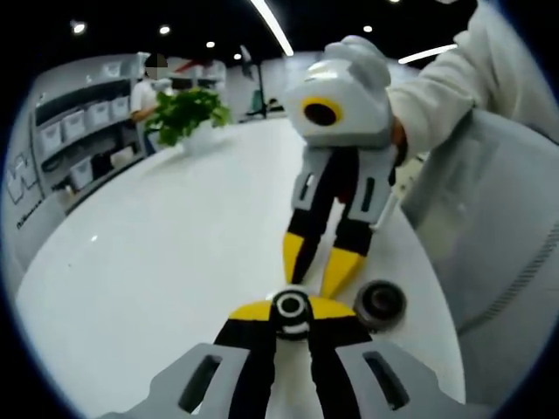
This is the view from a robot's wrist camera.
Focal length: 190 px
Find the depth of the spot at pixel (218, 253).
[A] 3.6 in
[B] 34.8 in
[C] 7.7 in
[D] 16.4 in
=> [C]
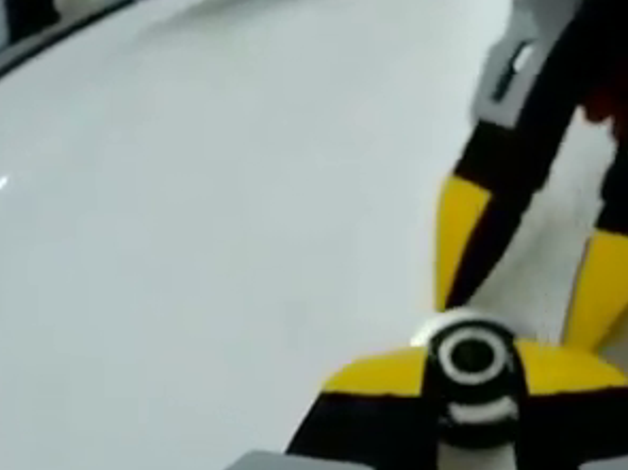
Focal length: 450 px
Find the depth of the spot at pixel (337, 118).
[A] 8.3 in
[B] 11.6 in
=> [B]
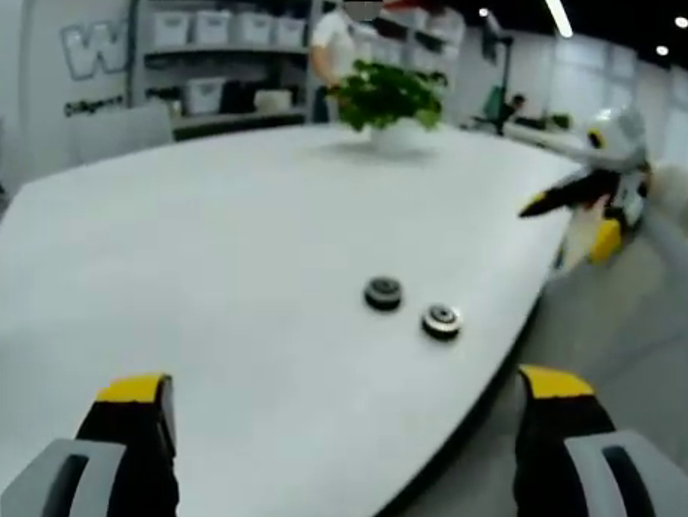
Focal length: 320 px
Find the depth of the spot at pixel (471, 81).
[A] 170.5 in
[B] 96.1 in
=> [A]
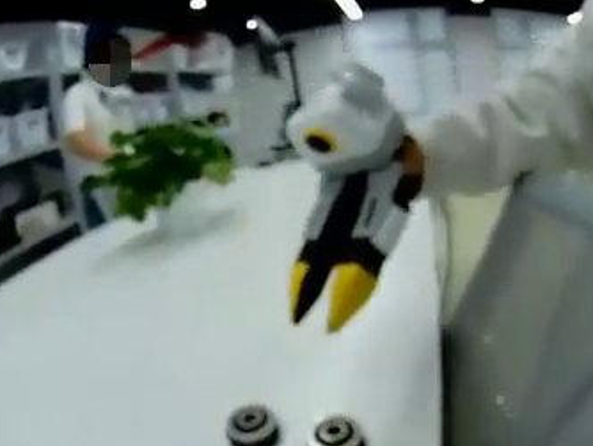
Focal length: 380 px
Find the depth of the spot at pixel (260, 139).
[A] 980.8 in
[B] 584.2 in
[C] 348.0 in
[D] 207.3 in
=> [D]
